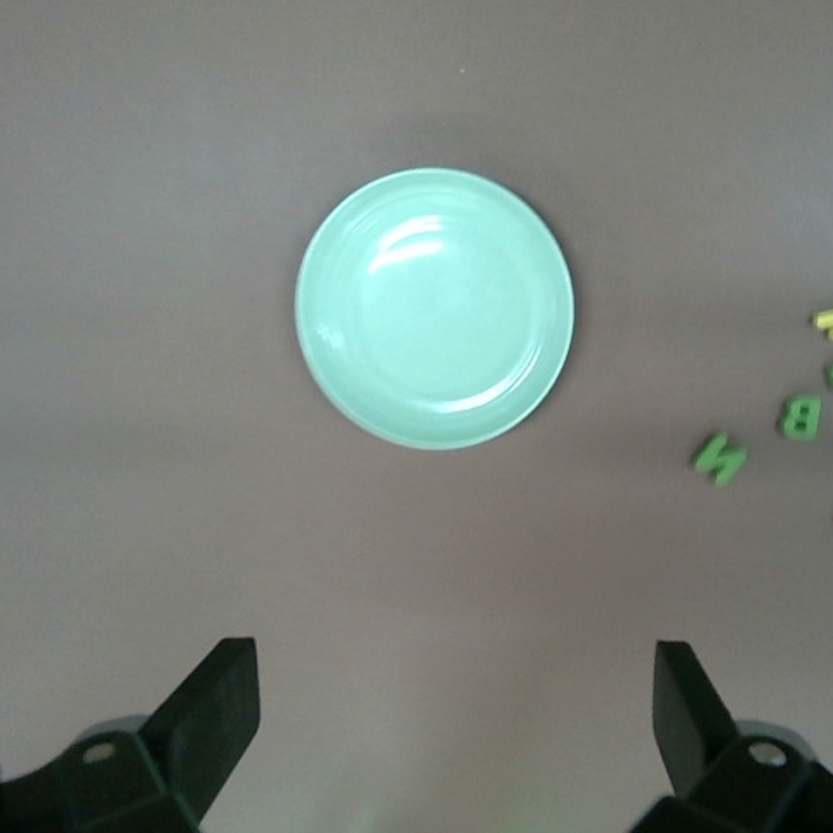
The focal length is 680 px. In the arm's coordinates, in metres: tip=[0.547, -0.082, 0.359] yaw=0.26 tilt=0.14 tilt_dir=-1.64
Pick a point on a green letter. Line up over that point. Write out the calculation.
Green letter: at (799, 424)
Going straight down, the gripper lands at: (506, 403)
Offset right in the picture ~ 0.224 m
Offset up in the picture ~ -0.021 m
Picture right, in the arm's axes = (cos(yaw), sin(yaw)) = (cos(0.26), sin(0.26)) = (0.966, 0.257)
Picture up, in the arm's axes = (-sin(yaw), cos(yaw)) = (-0.257, 0.966)
Move = offset right * picture right + offset up * picture up = 0.224 * (0.966, 0.257) + (-0.021) * (-0.257, 0.966) = (0.222, 0.037) m
New position = tip + move = (0.547, -0.082) + (0.222, 0.037) = (0.769, -0.045) m
Distance to move = sqrt(0.222**2 + 0.037**2) = 0.225 m
Lined up already (within 0.02 m)? 0.225 >= 0.02, so no
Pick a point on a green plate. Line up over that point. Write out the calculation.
Green plate: at (436, 295)
Going straight down, the gripper lands at: (506, 403)
Offset right in the picture ~ -0.051 m
Offset up in the picture ~ 0.080 m
Picture right, in the arm's axes = (cos(yaw), sin(yaw)) = (cos(0.26), sin(0.26)) = (0.966, 0.257)
Picture up, in the arm's axes = (-sin(yaw), cos(yaw)) = (-0.257, 0.966)
Move = offset right * picture right + offset up * picture up = -0.051 * (0.966, 0.257) + 0.080 * (-0.257, 0.966) = (-0.070, 0.064) m
New position = tip + move = (0.547, -0.082) + (-0.070, 0.064) = (0.477, -0.018) m
Distance to move = sqrt((-0.070)**2 + 0.064**2) = 0.095 m
Lined up already (within 0.02 m)? 0.095 >= 0.02, so no
